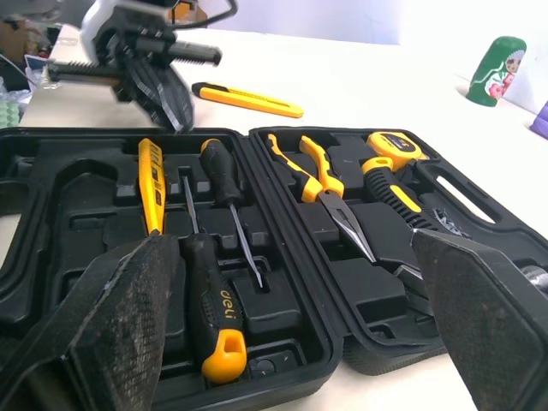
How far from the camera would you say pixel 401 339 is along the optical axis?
0.539 ft

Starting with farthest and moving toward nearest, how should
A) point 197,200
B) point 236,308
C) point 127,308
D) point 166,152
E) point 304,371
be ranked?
point 166,152
point 197,200
point 236,308
point 304,371
point 127,308

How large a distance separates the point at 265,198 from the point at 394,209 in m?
0.097

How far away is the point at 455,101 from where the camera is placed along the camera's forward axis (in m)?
0.588

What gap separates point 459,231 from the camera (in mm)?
239

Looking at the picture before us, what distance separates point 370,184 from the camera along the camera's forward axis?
0.279 meters

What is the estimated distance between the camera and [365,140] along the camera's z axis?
0.347 m

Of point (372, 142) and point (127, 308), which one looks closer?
point (127, 308)

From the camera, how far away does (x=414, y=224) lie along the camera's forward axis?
24.1cm

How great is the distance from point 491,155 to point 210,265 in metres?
0.408

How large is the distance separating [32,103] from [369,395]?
406 mm

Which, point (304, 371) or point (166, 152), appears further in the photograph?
point (166, 152)

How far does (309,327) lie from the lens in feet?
0.553

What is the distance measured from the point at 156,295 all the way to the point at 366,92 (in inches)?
21.52

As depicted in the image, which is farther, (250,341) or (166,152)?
(166,152)

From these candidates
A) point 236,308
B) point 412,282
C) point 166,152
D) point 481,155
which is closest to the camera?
point 236,308

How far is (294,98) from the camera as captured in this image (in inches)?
18.74

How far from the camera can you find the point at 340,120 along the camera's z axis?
1.449ft

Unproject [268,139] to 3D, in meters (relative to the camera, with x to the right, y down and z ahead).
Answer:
(-0.004, -0.061, 0.306)

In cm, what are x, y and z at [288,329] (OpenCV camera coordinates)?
(0.8, 6.3, 17.3)

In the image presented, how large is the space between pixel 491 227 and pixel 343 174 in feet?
0.385

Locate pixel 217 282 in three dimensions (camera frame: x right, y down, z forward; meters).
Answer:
(-0.029, 0.040, 0.177)

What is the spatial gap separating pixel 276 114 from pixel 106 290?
0.389 meters
